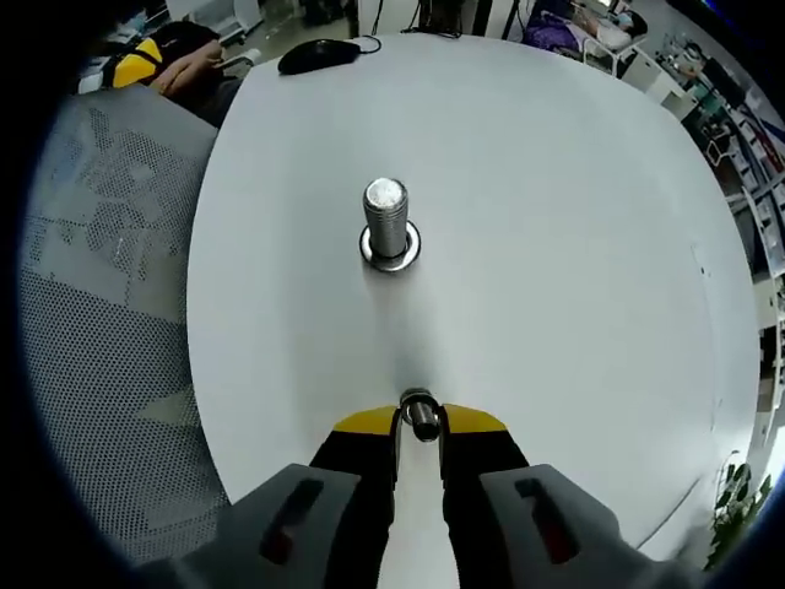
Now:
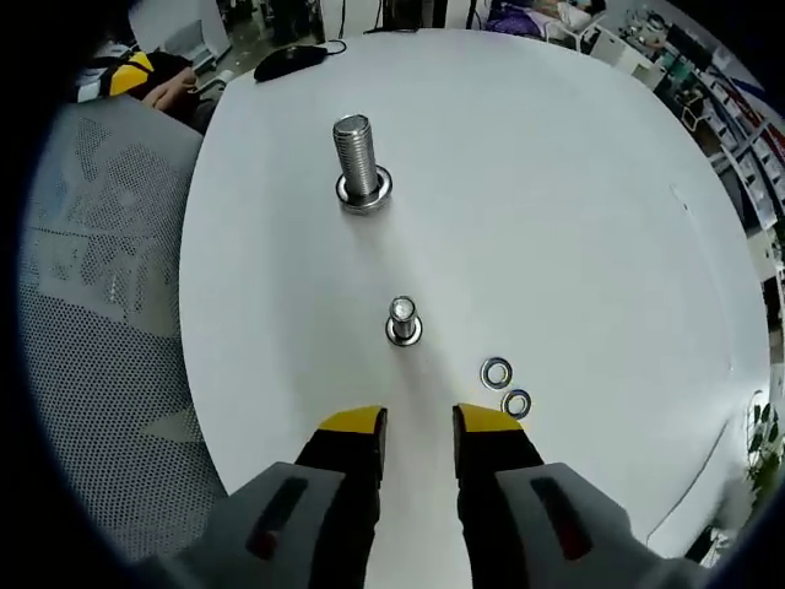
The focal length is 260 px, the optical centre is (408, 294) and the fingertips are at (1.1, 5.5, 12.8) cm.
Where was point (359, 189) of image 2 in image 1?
[386, 252]
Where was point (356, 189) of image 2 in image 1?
[382, 251]
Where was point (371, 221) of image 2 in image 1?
[394, 280]
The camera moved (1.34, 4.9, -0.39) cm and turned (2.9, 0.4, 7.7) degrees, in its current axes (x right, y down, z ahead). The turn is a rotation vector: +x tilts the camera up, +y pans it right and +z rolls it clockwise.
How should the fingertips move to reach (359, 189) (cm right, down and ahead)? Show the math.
Match in image 1: (386, 252)
Lens distortion: too large to triangulate
Estimated depth ≈ 14.6 cm
Right of the camera ≈ -2.9 cm
Down from the camera ≈ -6.3 cm
Offset = (right, down, depth) - fingertips = (-2.9, -6.3, 14.6) - (1.1, 5.5, 12.8) = (-4.0, -11.8, 1.8) cm
Is that point where the fingertips would close? no
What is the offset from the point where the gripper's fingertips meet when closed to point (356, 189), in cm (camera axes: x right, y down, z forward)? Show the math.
Match in image 1: (382, 251)
Lens distortion: too large to triangulate
Estimated depth ≈ 14.6 cm
Right of the camera ≈ -3.1 cm
Down from the camera ≈ -6.3 cm
Offset = (right, down, depth) - fingertips = (-3.1, -6.3, 14.6) - (1.1, 5.5, 12.8) = (-4.2, -11.8, 1.8) cm
Is that point where the fingertips would close? no
